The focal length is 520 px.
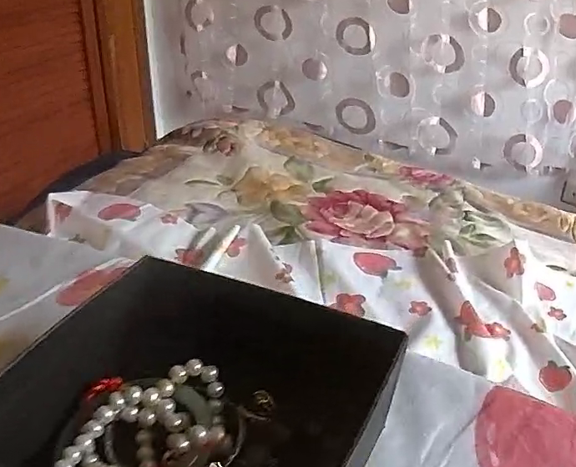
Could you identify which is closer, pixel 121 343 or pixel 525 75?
pixel 121 343

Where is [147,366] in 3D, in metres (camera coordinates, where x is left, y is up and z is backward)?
(0.067, -0.063, -0.234)

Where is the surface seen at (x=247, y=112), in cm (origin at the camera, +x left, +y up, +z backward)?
(15.7, 52.0, -214.7)

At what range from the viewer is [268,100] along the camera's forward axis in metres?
2.091

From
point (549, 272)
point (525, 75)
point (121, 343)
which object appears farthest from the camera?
point (525, 75)

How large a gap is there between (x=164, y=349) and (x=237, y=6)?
6.487 feet

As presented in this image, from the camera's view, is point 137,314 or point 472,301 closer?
point 137,314

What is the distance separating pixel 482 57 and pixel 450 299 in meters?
1.285

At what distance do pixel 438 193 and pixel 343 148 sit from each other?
0.939 ft

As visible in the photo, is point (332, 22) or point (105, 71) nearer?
point (105, 71)

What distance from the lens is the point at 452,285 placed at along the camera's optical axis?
782 mm

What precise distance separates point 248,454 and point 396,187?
1043 mm

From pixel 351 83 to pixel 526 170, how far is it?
0.729 m

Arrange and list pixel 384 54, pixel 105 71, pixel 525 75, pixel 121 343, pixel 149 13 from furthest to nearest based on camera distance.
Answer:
pixel 149 13 > pixel 384 54 > pixel 525 75 > pixel 105 71 > pixel 121 343

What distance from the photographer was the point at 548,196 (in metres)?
1.808

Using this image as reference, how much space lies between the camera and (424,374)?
255mm

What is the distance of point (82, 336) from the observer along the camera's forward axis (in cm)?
20.3

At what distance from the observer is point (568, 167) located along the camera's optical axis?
1.724 metres

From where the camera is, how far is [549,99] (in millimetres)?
1658

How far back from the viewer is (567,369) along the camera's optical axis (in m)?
0.631

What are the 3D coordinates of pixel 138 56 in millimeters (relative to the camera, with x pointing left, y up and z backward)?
(612, 802, -2100)

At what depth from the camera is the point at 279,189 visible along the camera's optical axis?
1.096 meters

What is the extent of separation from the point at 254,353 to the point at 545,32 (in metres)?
1.813
